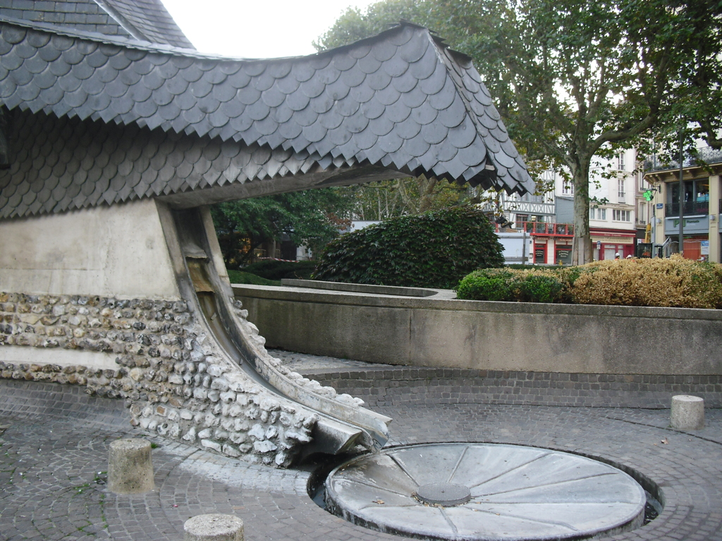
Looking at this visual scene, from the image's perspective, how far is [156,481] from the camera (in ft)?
17.3

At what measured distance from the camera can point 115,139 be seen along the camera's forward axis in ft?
22.7

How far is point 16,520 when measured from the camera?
4395mm

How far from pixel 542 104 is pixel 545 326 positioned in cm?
1392

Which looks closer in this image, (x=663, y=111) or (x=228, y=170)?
(x=228, y=170)

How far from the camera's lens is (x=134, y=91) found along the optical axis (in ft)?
20.7

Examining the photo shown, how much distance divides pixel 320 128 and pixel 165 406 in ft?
11.2

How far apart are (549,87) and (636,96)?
2721mm

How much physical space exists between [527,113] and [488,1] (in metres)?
4.30

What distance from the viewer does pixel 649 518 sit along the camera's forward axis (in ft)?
16.5

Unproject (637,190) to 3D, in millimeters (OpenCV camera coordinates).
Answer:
(29544, -8565, 65500)

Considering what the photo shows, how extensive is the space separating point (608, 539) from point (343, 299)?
5.71 meters

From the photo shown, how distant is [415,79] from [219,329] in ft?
11.6

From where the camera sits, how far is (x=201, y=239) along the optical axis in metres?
7.45

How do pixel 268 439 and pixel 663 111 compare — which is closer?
pixel 268 439

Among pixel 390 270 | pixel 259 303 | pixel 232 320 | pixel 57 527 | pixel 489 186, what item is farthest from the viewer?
pixel 390 270

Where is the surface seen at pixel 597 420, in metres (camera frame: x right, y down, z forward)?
(2.96, 1.88, 7.65)

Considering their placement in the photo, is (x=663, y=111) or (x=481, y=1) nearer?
(x=663, y=111)

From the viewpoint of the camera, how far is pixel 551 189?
23.0m

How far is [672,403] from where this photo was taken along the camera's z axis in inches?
287

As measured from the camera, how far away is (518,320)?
28.4ft

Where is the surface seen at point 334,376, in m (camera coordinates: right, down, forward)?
(-0.36, 1.44, 8.33)

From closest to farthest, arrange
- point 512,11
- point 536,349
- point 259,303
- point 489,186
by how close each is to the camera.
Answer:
point 489,186
point 536,349
point 259,303
point 512,11
